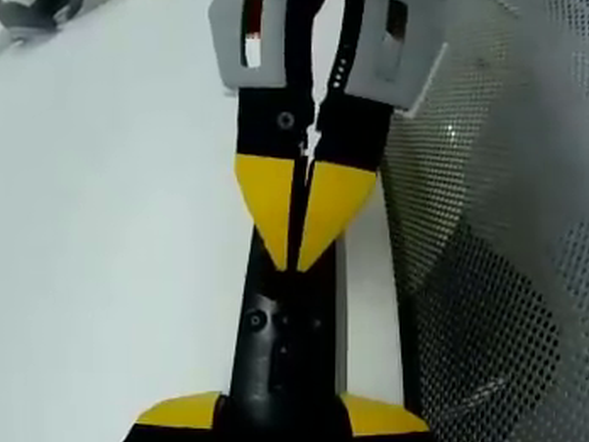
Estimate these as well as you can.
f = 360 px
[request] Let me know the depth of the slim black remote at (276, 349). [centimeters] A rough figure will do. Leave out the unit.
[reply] 14
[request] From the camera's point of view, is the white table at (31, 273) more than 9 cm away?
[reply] Yes
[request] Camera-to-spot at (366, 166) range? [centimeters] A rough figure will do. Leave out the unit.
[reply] 12
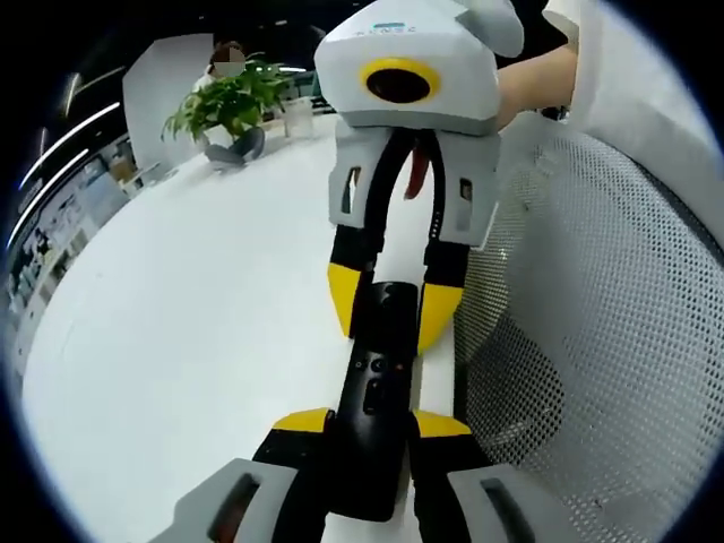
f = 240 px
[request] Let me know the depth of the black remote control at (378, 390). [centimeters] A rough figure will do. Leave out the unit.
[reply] 12
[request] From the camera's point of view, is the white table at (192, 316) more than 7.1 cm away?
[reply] Yes
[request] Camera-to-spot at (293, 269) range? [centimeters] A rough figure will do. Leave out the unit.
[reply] 21
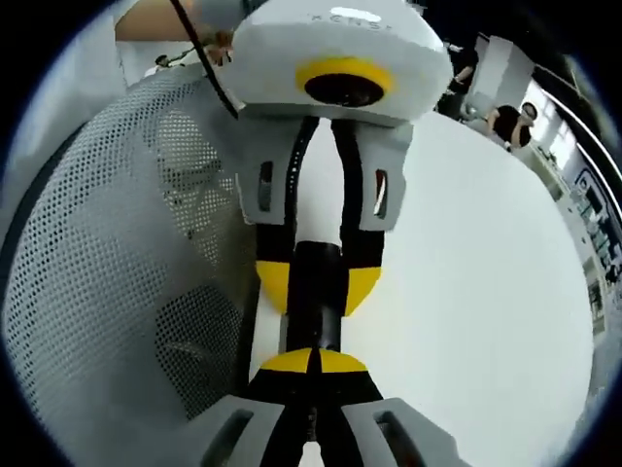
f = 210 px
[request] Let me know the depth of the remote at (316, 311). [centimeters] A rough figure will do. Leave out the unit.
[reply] 14
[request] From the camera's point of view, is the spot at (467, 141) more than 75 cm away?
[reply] No
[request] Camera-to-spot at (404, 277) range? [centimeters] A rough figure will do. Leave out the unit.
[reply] 17
